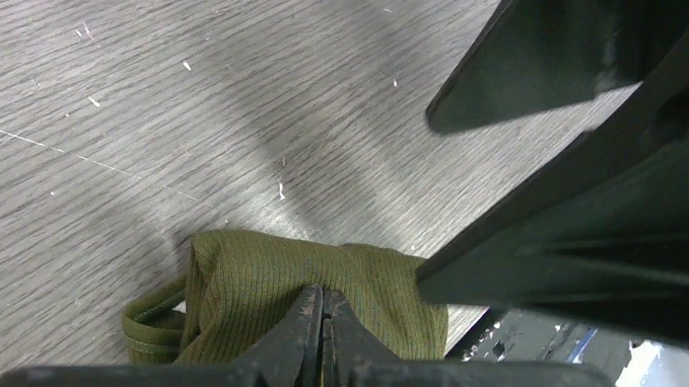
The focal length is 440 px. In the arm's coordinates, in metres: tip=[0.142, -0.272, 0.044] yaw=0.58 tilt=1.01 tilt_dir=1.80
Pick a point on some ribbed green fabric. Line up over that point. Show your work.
Ribbed green fabric: pixel (248, 276)
Where the gripper would land: (282, 293)
Offset right in the image ≈ -0.028 m
Offset up in the image ≈ 0.009 m
Image right, in the arm's axes = (cos(yaw), sin(yaw)) = (cos(0.58), sin(0.58)) = (0.836, 0.548)
Image up, in the arm's axes = (-sin(yaw), cos(yaw)) = (-0.548, 0.836)
Move = offset right * image right + offset up * image up = -0.028 * (0.836, 0.548) + 0.009 * (-0.548, 0.836) = (-0.028, -0.008) m
New position = tip + move = (0.142, -0.272) + (-0.028, -0.008) = (0.114, -0.280) m
Distance to move = sqrt((-0.028)^2 + (-0.008)^2) = 0.029 m
Lined up already (within 0.02 m)? 0.029 >= 0.02, so no
